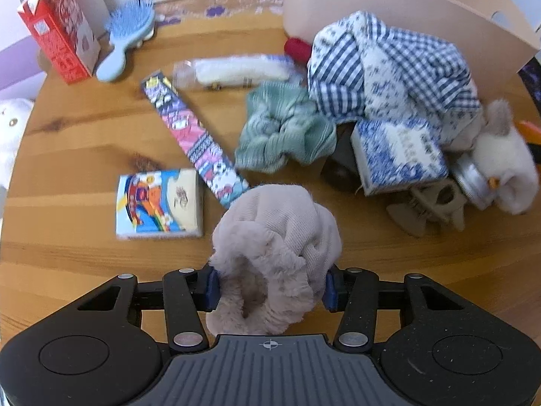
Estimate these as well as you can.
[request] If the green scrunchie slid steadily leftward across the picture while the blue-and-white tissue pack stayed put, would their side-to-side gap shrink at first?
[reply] No
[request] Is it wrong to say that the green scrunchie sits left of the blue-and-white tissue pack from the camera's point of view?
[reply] No
